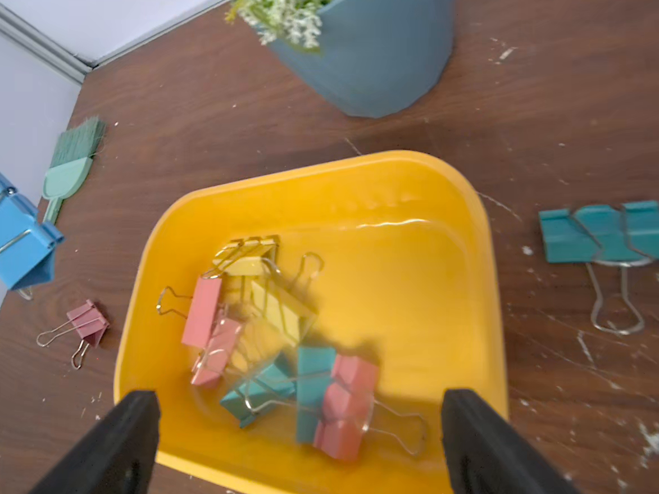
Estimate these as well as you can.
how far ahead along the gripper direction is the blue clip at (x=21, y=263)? 0.071 meters
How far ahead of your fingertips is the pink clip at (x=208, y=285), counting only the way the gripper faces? 0.186 meters
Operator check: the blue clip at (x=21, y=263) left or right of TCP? left
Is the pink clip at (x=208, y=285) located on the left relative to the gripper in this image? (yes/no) yes
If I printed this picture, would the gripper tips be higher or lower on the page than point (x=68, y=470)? higher
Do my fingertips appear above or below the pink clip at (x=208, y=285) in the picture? below
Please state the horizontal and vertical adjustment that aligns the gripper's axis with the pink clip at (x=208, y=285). left 0.065 meters, then down 0.111 meters
